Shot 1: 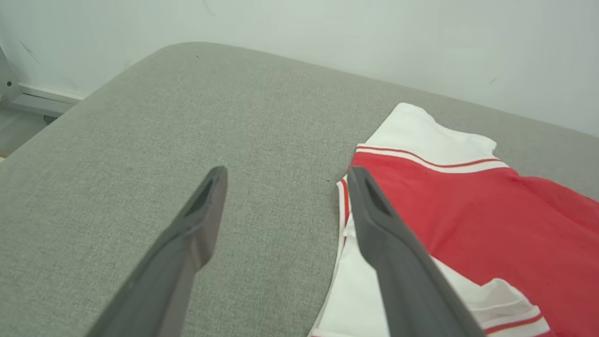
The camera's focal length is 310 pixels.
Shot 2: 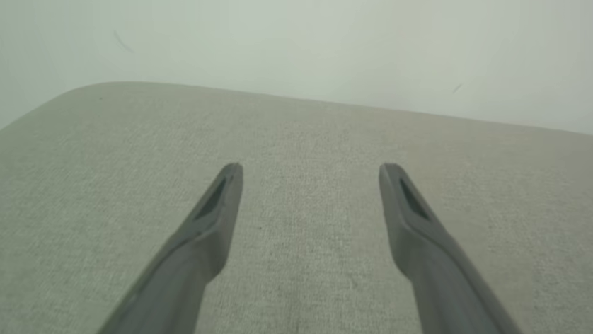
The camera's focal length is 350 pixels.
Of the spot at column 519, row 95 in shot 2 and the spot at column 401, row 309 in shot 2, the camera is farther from the spot at column 519, row 95 in shot 2.
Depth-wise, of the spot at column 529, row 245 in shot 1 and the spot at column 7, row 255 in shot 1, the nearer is the spot at column 7, row 255 in shot 1.
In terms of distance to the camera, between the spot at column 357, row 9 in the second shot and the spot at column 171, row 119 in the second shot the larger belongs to the spot at column 357, row 9 in the second shot.
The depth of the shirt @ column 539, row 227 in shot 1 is 0.279 meters.
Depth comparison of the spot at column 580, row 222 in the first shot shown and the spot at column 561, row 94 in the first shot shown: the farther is the spot at column 561, row 94 in the first shot shown.
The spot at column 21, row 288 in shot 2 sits 0.202 meters from the camera.
